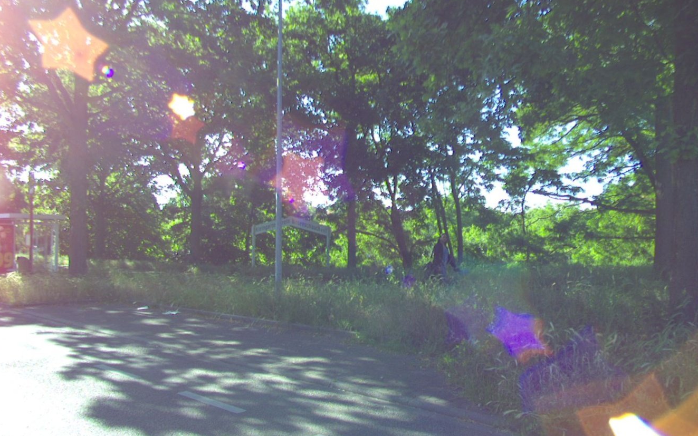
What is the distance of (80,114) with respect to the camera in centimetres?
1467

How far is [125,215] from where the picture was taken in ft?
116

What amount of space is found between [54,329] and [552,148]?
2270 cm

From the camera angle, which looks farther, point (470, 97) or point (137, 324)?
point (137, 324)

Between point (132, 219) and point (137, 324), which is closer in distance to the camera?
point (137, 324)

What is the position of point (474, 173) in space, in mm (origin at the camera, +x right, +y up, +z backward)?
(5105, 1764, -21652)

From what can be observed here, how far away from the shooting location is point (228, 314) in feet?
33.8

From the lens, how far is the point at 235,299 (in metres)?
10.5

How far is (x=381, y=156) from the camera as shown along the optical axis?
60.4ft

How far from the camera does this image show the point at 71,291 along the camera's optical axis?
12.9 m

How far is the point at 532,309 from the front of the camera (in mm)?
6231

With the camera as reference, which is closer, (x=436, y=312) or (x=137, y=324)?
(x=436, y=312)

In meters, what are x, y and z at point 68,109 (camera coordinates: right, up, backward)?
(-7.95, 2.98, -14.84)

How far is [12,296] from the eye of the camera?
12.8 metres

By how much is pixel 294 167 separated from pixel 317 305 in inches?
322

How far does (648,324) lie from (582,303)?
0.84 metres

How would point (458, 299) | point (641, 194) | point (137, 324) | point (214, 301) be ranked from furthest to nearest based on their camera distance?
point (641, 194)
point (214, 301)
point (137, 324)
point (458, 299)

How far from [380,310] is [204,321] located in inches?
156

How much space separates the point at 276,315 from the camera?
9642 mm

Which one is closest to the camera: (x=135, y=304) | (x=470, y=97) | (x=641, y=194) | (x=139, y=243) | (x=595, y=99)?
(x=470, y=97)

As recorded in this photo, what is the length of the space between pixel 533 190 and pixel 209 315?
58.5 ft

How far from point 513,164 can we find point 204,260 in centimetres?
1615

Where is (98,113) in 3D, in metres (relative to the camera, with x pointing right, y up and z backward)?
(-8.50, 3.45, -17.77)
